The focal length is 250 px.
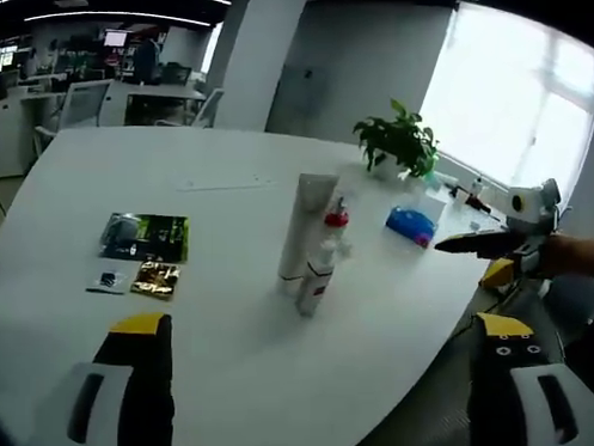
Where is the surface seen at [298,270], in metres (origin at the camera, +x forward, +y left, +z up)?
(0.350, -0.001, -0.067)

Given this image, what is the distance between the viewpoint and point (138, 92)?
5.760 feet

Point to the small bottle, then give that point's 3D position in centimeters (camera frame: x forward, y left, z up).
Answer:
[320,272], at (30.2, -2.8, -5.9)

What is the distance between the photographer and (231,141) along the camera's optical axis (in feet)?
3.20

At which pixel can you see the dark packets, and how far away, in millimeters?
[144,236], 374 millimeters

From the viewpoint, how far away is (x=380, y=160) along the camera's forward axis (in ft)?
3.39

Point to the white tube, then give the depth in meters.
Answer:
(314, 225), 0.319 meters

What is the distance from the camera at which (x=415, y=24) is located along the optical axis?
1975 millimetres

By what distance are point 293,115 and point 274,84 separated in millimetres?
816

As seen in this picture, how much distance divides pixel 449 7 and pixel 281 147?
2.66 m

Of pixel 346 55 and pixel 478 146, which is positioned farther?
pixel 346 55

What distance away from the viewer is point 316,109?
128.52 inches

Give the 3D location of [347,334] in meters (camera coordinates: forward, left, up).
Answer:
(0.328, -0.067, -0.158)

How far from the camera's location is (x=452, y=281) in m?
0.50

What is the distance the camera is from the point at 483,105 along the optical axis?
172.0 centimetres

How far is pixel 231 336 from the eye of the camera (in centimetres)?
28.3

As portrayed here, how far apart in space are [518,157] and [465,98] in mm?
781

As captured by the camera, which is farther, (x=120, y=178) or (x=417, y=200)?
(x=417, y=200)

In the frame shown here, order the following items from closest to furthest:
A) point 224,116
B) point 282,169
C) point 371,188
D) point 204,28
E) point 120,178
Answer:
point 120,178, point 282,169, point 371,188, point 224,116, point 204,28

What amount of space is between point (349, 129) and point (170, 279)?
2994 millimetres
